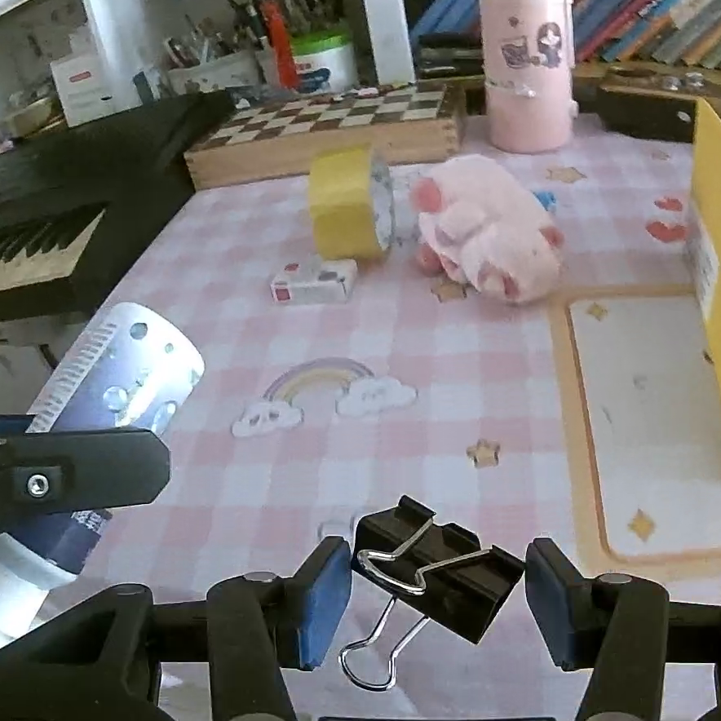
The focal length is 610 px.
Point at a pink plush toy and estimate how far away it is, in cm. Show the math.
Location: (490, 241)
Edge pixels: (412, 193), (561, 259)
Apparent size = sqrt((561 - 412)^2 + (259 - 193)^2) = 163 px
Physical size: about 9.9 cm
Distance = focal length * physical size / apparent size = 610 * 9.9 / 163 = 37.0 cm
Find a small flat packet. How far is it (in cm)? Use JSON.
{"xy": [315, 281], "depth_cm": 40.2}
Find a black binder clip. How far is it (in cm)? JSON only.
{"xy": [449, 575], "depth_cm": 13.6}
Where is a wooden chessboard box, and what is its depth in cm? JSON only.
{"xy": [327, 126], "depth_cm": 55.4}
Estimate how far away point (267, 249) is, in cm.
47.7
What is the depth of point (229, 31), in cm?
77.2
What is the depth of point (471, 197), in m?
0.354
